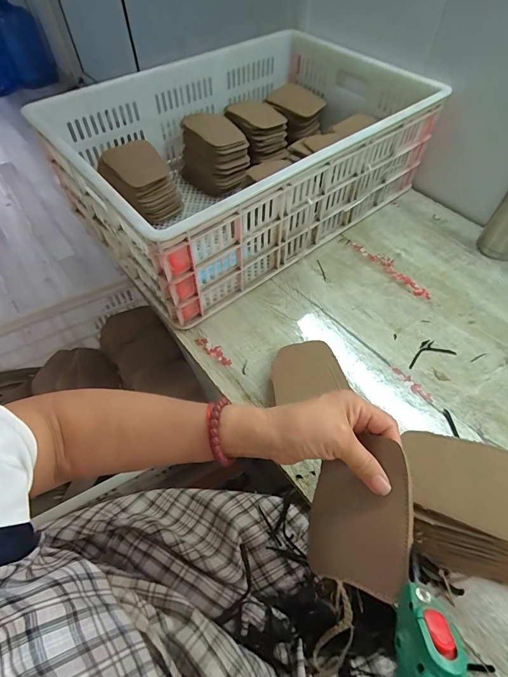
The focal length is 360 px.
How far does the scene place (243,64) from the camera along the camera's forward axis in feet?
2.643

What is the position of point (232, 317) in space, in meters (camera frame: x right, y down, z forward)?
(-0.036, -0.035, 0.581)

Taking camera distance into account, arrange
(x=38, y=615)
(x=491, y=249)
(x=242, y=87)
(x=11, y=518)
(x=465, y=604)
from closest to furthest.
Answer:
(x=38, y=615)
(x=11, y=518)
(x=465, y=604)
(x=491, y=249)
(x=242, y=87)

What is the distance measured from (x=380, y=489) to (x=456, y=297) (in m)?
0.436

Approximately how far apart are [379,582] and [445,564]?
165 millimetres

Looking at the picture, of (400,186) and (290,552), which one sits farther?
(400,186)

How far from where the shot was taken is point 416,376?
0.514 meters

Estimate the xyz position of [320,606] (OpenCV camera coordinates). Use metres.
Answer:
(0.070, 0.282, 0.377)

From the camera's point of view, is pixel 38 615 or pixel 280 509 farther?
pixel 280 509

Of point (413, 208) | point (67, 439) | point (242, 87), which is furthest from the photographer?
point (242, 87)

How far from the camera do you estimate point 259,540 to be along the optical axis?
39.6 centimetres

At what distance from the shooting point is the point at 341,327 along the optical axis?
57.0 centimetres

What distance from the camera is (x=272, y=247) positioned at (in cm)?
58.2

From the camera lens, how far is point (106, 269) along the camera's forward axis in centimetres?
157.1

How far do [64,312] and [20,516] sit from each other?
693 millimetres

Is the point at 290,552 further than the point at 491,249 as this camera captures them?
No

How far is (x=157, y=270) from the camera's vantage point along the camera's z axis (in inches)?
18.88

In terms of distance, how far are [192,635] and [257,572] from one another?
0.110m

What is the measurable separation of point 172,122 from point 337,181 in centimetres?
43.7

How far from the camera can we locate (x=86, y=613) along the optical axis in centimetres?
21.1

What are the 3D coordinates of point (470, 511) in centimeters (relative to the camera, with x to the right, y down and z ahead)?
(20.2, 16.1, 33.4)

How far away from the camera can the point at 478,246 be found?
2.231ft

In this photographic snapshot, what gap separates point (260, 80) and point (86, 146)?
1.470 feet
